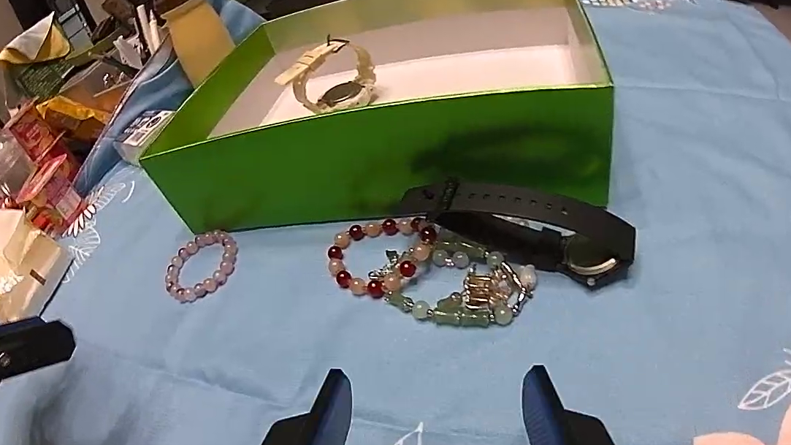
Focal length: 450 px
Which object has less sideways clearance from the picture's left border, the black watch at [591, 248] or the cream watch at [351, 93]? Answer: The cream watch.
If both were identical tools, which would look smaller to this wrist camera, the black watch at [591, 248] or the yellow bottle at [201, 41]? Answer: The yellow bottle.
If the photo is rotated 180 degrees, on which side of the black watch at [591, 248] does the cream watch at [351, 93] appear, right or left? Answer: Right.
